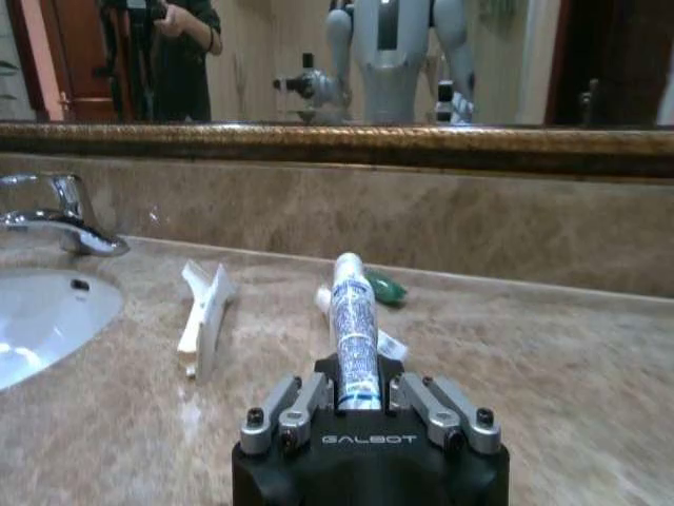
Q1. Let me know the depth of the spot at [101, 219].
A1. 74.1 cm.

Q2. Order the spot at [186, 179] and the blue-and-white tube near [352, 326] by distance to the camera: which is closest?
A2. The blue-and-white tube near [352, 326].

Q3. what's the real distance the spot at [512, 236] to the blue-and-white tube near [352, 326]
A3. 40.4 cm.

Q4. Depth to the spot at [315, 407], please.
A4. 15.4 cm.

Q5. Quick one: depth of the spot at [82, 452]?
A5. 30.1 cm.

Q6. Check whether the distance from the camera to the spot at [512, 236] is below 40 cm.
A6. No.

